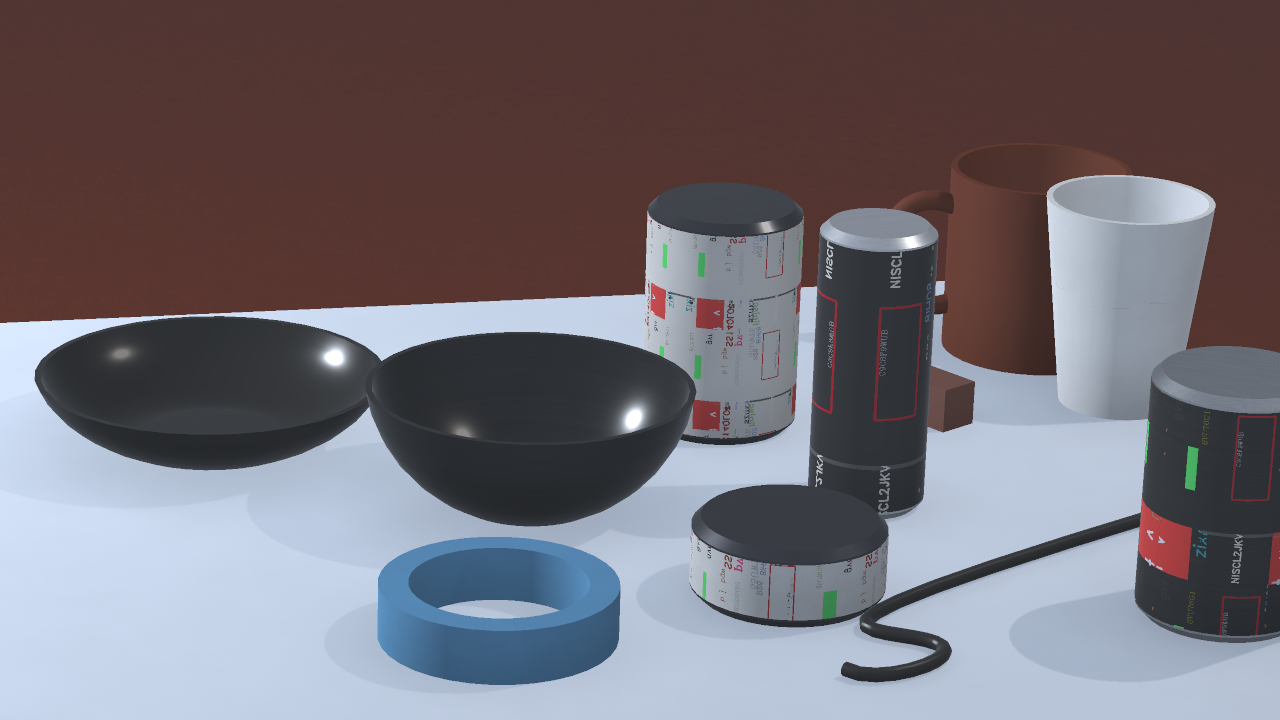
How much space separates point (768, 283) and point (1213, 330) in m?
2.70

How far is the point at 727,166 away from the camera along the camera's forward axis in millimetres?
5052

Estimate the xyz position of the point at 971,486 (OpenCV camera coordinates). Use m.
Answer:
(0.154, 0.059, 1.846)

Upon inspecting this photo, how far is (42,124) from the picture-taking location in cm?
513.9

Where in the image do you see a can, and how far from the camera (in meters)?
(727, 304), 1.859 meters

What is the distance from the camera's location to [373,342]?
201.1 cm

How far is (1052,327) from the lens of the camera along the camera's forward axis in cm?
198.5

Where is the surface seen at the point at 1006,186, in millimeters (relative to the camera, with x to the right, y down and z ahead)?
(189, -89, 2050)

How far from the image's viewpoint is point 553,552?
1691 millimetres

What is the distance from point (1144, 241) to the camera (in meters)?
1.89

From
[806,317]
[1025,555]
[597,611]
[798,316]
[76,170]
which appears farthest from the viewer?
[76,170]

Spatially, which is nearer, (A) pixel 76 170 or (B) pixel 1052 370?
(B) pixel 1052 370

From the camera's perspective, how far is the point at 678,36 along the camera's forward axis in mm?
5650

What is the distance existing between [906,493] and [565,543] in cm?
15.9

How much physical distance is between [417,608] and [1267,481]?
35.7 cm

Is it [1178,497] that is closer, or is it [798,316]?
[1178,497]

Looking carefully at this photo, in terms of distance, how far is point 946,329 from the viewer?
2.02 meters

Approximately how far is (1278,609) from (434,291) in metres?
2.92
